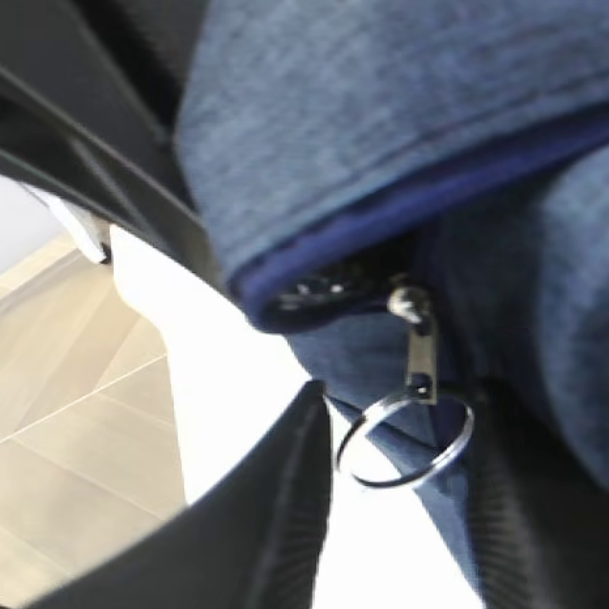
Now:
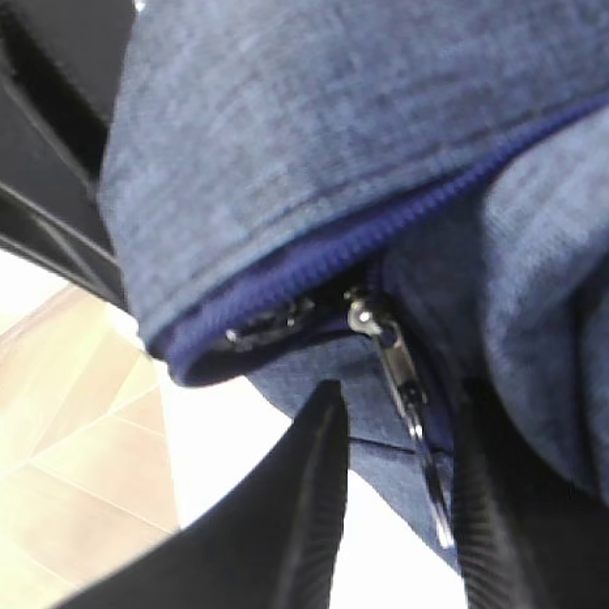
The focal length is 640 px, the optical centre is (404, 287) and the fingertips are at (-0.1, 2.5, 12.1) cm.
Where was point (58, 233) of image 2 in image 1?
[114, 179]
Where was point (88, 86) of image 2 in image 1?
[157, 34]
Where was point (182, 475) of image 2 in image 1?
[193, 443]
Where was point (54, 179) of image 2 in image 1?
[122, 121]
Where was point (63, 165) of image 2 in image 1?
[132, 108]
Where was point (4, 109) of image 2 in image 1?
[79, 50]
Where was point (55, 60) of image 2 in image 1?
[126, 7]
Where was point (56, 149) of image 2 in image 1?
[126, 92]
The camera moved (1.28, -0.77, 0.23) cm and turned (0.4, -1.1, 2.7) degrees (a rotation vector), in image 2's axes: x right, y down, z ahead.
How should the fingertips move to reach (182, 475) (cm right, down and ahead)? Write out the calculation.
Same point in image 1: (193, 443)
Lens distortion: small
With the camera's turn undone = (193, 443) rotated by (-0.4, 1.1, -2.7) degrees = (214, 456)
Shift in x = 214 - 182 = 32 px
Pixels from centre = 214 - 404 = -190 px
Depth = (focal length · move right - pixels from centre · move ahead) / shift = (640 · 1.28 - (-190) · 0.23) / 32 = (819.2 - (-43.7)) / 32 = 862.9 / 32 = 27.0 cm
Right of the camera = (x - centre x) · depth / focal length = (182 - 404) · 27.0 / 640 = -9.4 cm
Down from the camera = (y - centre y) · depth / focal length = (475 - 287) · 27.0 / 640 = 7.9 cm
From the fingertips = (right, down, depth) - fingertips = (-9.4, 7.9, 27.0) - (-0.1, 2.5, 12.1) = (-9.3, 5.4, 14.9) cm
Between the fingers? no
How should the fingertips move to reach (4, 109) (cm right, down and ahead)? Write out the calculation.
Same point in image 1: (79, 50)
Lens distortion: small
With the camera's turn undone = (79, 50) rotated by (-0.4, 1.1, -2.7) degrees = (85, 72)
Shift in x = 85 - 4 = 81 px
Pixels from centre = 85 - 404 = -319 px
Depth = (focal length · move right - pixels from centre · move ahead) / shift = (640 · 1.28 - (-319) · 0.23) / 81 = (819.2 - (-73.37)) / 81 = 892.57 / 81 = 11.0 cm
Right of the camera = (x - centre x) · depth / focal length = (4 - 404) · 11.0 / 640 = -6.9 cm
Down from the camera = (y - centre y) · depth / focal length = (109 - 287) · 11.0 / 640 = -3.1 cm
From the fingertips = (right, down, depth) - fingertips = (-6.9, -3.1, 11.0) - (-0.1, 2.5, 12.1) = (-6.8, -5.6, -1.1) cm
Between the fingers? no
